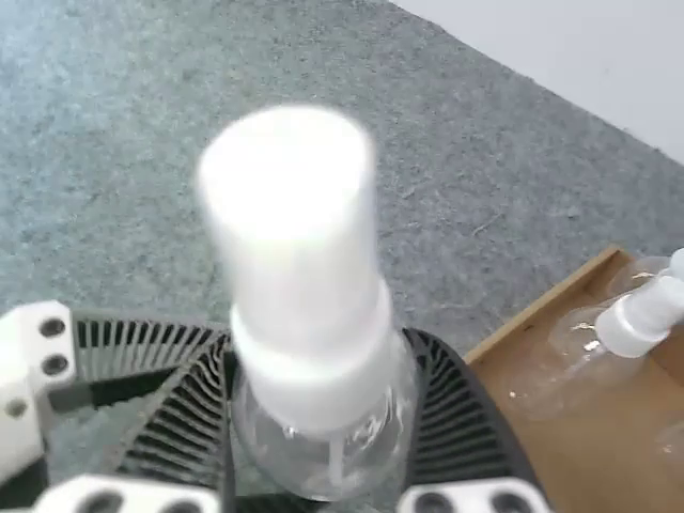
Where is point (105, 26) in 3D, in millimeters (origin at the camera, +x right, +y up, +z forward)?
(-234, 219, 458)

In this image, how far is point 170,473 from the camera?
0.074 meters

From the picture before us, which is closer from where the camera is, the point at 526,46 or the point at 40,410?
the point at 40,410

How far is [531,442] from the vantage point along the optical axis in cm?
28.3

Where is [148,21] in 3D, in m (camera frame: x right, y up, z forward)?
(-0.195, 0.226, 0.463)

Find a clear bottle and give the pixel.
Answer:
(311, 438)

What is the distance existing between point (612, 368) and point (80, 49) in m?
0.488

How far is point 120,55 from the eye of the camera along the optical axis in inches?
17.22

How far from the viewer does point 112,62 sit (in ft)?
1.416

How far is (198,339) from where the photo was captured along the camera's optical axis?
0.146m

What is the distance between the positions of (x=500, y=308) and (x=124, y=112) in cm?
33.6

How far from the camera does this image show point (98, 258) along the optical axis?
12.98 inches

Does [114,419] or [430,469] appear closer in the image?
[430,469]

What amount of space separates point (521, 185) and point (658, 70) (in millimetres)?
135

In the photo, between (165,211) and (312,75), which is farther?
(312,75)

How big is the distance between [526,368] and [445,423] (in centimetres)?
23.4

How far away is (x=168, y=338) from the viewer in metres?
0.141

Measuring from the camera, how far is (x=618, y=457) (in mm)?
282
